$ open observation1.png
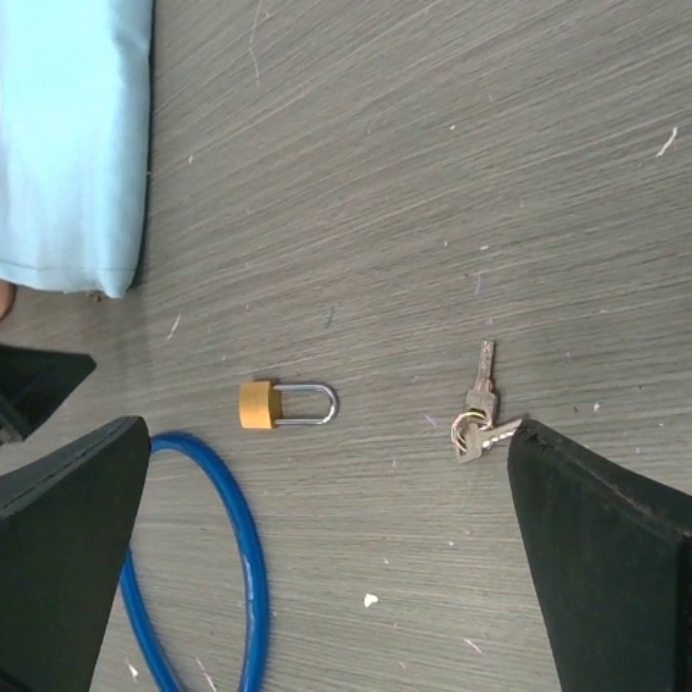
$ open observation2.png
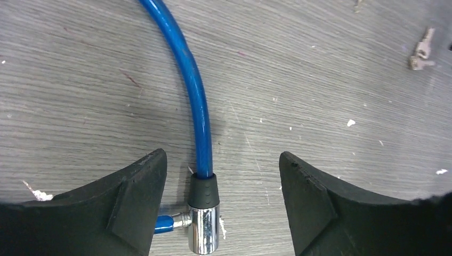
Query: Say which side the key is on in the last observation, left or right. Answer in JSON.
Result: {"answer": "right"}
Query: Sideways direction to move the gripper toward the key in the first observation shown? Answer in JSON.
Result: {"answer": "right"}
